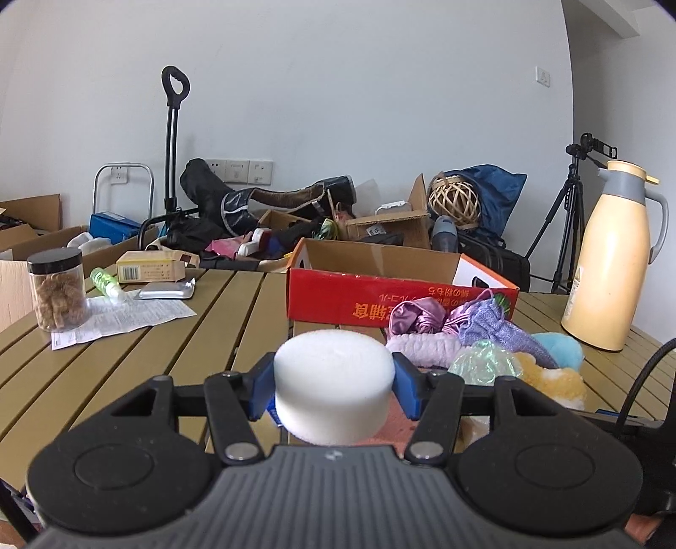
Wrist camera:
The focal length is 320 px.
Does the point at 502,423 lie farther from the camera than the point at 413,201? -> No.
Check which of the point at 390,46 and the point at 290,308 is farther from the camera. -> The point at 390,46.
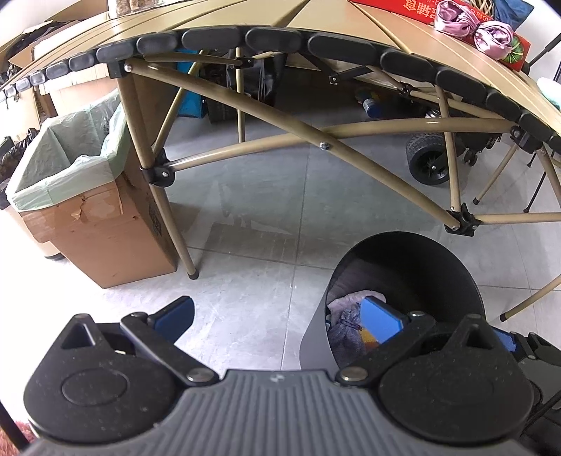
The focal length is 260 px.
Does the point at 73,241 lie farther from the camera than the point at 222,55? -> No.
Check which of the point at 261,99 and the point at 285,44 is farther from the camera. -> The point at 261,99.
